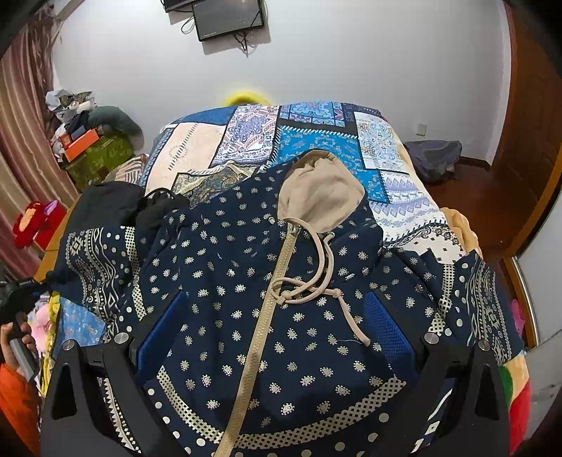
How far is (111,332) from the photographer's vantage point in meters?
0.21

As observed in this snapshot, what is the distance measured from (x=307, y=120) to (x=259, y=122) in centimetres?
13.8

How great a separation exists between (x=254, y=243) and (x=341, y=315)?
14.1cm

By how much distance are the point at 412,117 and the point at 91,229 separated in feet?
5.61

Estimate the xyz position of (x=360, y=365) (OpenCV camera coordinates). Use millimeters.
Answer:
(74, 113, 149)

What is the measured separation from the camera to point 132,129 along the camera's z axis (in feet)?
4.03

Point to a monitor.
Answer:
(228, 17)

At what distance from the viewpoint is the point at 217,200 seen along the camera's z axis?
0.995 feet

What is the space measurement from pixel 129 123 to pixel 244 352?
5.528ft

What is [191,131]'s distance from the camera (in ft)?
1.85

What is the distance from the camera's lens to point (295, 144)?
0.51 m

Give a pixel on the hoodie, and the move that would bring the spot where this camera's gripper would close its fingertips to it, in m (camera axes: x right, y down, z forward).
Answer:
(228, 281), offset (-0.053, 0.019, 0.115)

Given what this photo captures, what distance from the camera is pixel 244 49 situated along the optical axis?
916mm

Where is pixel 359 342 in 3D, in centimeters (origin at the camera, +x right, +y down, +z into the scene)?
(7.9, 10.2, 17.2)

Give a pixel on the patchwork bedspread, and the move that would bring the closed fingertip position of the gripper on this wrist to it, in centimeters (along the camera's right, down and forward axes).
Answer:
(316, 140), offset (10.8, -27.5, 38.6)

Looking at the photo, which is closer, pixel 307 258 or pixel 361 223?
pixel 307 258

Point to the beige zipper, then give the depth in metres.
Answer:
(266, 309), 0.224 metres

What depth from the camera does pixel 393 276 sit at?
8.57 inches

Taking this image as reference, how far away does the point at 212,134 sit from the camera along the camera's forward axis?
0.57 m

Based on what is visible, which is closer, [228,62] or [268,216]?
[268,216]

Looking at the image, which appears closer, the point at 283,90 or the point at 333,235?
the point at 333,235

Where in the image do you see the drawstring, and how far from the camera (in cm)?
(323, 266), 23.1 cm
